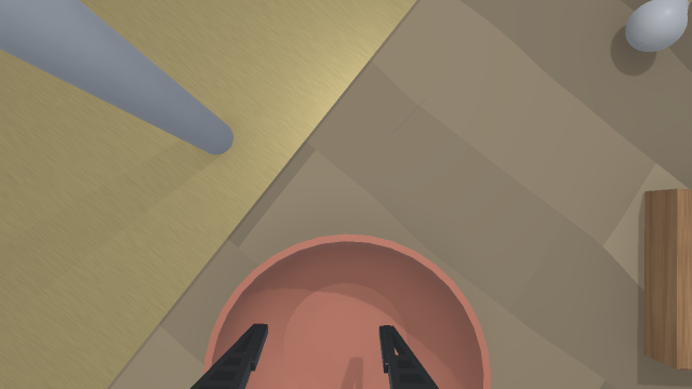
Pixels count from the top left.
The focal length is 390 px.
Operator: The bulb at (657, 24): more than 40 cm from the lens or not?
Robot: No
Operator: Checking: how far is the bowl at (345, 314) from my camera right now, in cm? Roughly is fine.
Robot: 21 cm
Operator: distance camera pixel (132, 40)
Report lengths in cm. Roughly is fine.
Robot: 105 cm
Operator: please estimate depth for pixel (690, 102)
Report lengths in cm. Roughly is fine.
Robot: 22 cm
